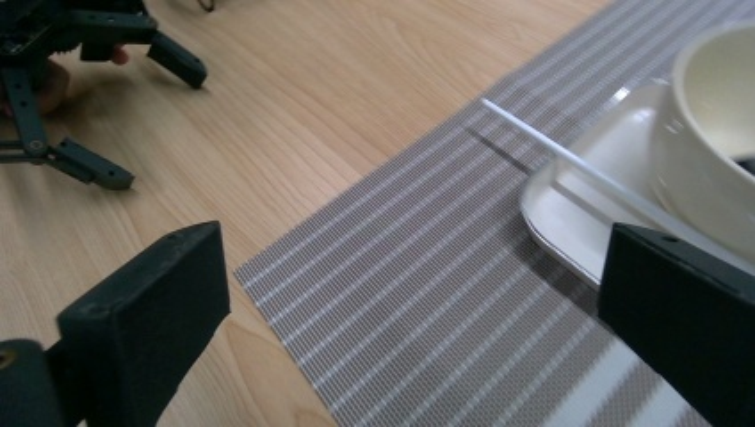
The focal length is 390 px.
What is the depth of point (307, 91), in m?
0.281
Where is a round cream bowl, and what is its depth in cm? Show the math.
Pixel: (722, 68)
Edges: (702, 34), (702, 230)
Size in the image = 230 - 34 = 196 px
True size: about 9.2 cm
Distance = focal length * true size / size in the image = 390 * 9.2 / 196 = 18.3 cm
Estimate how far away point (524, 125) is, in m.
0.238
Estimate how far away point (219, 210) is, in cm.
23.1
